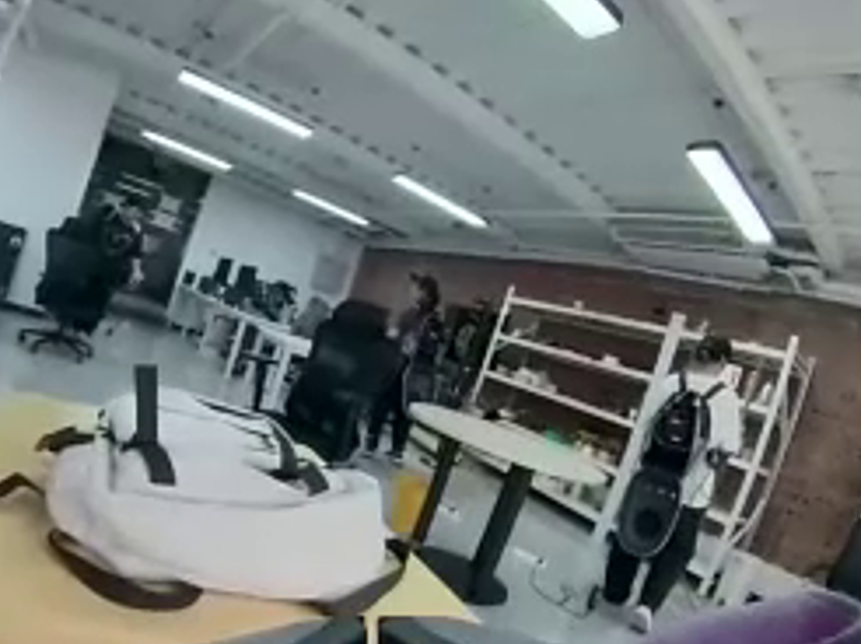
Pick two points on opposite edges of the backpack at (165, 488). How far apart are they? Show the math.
Real size ≈ 36.1 cm
Opposite edges: (46, 486), (378, 492)
Apparent size = sqrt((378 - 46)^2 + (492 - 486)^2) = 332 px
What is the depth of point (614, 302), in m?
4.824
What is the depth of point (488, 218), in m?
5.235
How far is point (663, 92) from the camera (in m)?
2.689
